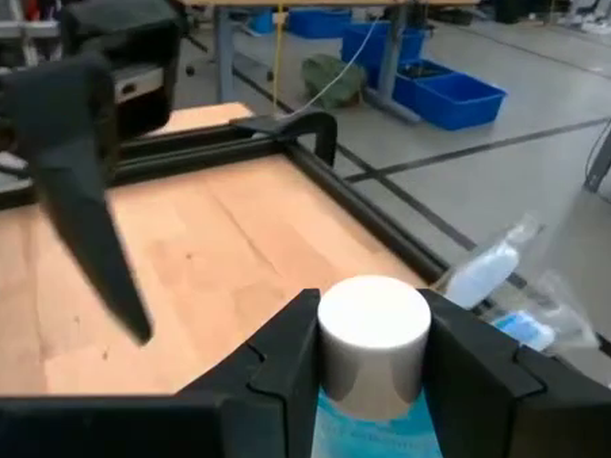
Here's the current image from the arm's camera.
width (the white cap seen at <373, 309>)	20 millimeters
